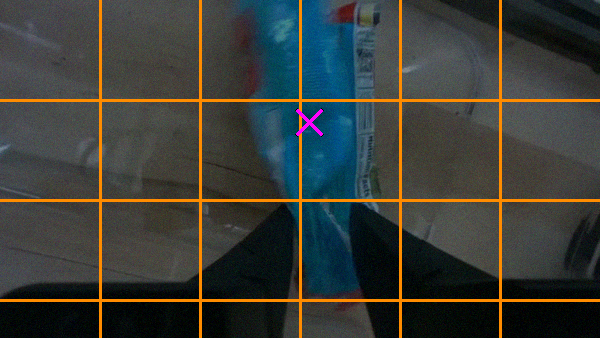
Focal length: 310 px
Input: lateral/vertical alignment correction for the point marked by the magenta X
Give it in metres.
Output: You point straight at the point marked by the magenta X after moving 0.01 m left and 0.03 m up.
